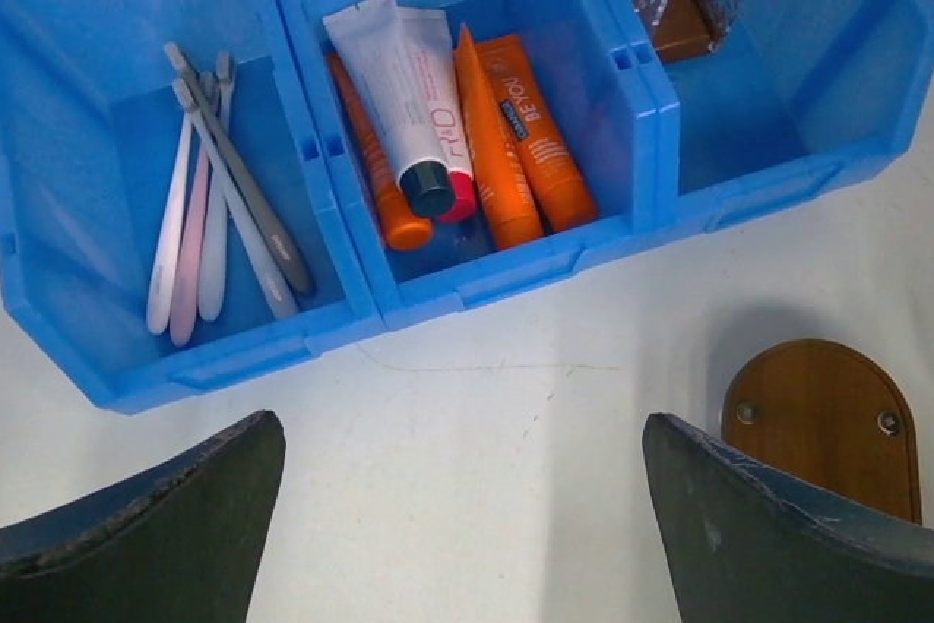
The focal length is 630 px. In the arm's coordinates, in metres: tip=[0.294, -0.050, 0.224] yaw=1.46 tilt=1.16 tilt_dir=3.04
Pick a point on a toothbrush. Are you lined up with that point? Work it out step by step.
Toothbrush: at (275, 291)
Going straight down, the gripper lands at: (475, 493)
Gap right in the image ≈ -0.118 m
Gap up in the image ≈ 0.117 m
Image right, in the arm's axes = (cos(yaw), sin(yaw)) = (cos(1.46), sin(1.46)) = (0.111, 0.994)
Image up, in the arm's axes = (-sin(yaw), cos(yaw)) = (-0.994, 0.111)
Move = gap right × image right + gap up × image up = -0.118 × (0.111, 0.994) + 0.117 × (-0.994, 0.111) = (-0.129, -0.104) m
Goal = tip + move = (0.294, -0.050) + (-0.129, -0.104) = (0.165, -0.154) m
Distance to move = √((-0.129)² + (-0.104)²) = 0.166 m
Lined up (within 0.02 m)? 0.166 ≥ 0.02, so no
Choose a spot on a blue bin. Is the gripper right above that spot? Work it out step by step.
Blue bin: at (78, 108)
Going straight down, the gripper lands at: (475, 493)
Gap right in the image ≈ -0.242 m
Gap up in the image ≈ 0.230 m
Image right, in the arm's axes = (cos(yaw), sin(yaw)) = (cos(1.46), sin(1.46)) = (0.111, 0.994)
Image up, in the arm's axes = (-sin(yaw), cos(yaw)) = (-0.994, 0.111)
Move = gap right × image right + gap up × image up = -0.242 × (0.111, 0.994) + 0.230 × (-0.994, 0.111) = (-0.255, -0.215) m
Goal = tip + move = (0.294, -0.050) + (-0.255, -0.215) = (0.039, -0.265) m
Distance to move = √((-0.255)² + (-0.215)²) = 0.334 m
Lined up (within 0.02 m)? 0.334 ≥ 0.02, so no
